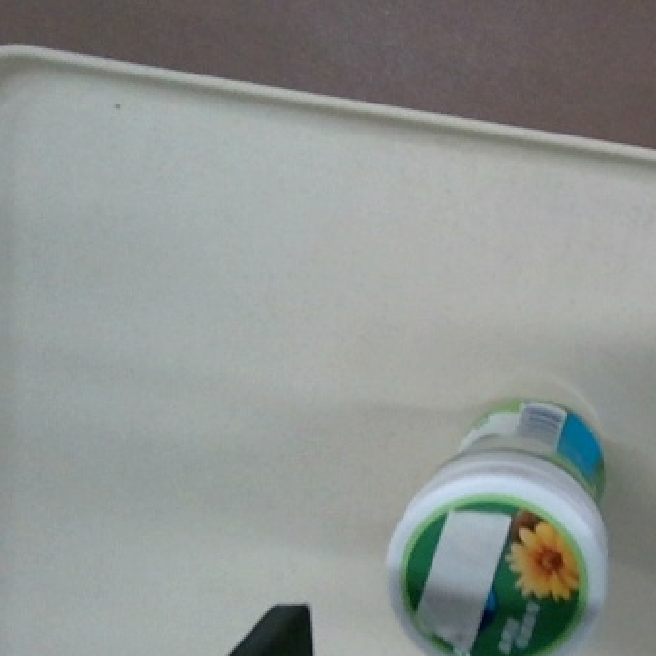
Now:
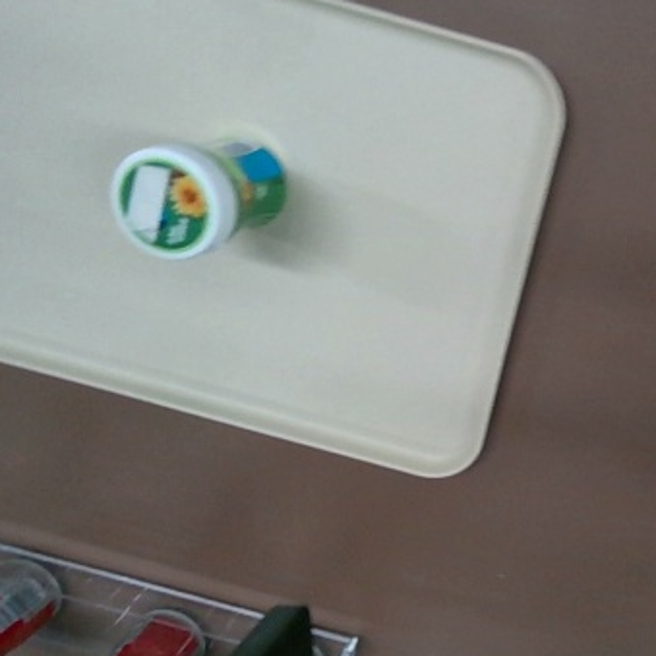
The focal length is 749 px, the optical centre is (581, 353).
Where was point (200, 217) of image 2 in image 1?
[571, 596]
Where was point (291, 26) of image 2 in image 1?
[616, 209]
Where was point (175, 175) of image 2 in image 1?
[521, 523]
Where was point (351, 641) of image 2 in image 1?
out of view
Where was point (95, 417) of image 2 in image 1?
out of view
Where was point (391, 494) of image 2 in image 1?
out of view
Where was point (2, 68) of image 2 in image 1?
[135, 326]
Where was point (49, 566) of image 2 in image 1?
out of view
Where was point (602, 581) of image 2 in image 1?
out of view
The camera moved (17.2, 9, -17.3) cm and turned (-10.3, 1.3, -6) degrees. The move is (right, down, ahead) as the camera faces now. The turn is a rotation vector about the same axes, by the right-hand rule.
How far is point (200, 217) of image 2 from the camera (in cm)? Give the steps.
Match in image 1: (571, 596)
Lens distortion: small
Without the rotation = (571, 596) rotated by (10.3, -1.3, 6) degrees = (537, 451)
Disparity in x = 537 − 200 = 337 px
Pixels from centre = 537 − 581 = -44 px
Depth = (focal length × move right − pixels from centre × move ahead) ÷ disparity = (749 × 17.2 − (-44) × (-17.3)) ÷ 337 = (12882.8 − 761.2) ÷ 337 = 12121.6 ÷ 337 = 36.0 cm
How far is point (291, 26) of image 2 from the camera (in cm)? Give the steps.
Match in image 1: (616, 209)
Lens distortion: small
Without the rotation = (616, 209) rotated by (10.3, -1.3, 6) degrees = (623, 67)
Disparity in x = 623 − 291 = 332 px
Pixels from centre = 623 − 581 = 42 px
Depth = (focal length × move right − pixels from centre × move ahead) ÷ disparity = (749 × 17.2 − 42 × (-17.3)) ÷ 332 = (12882.8 − (-726.6)) ÷ 332 = 13609.4 ÷ 332 = 41.0 cm
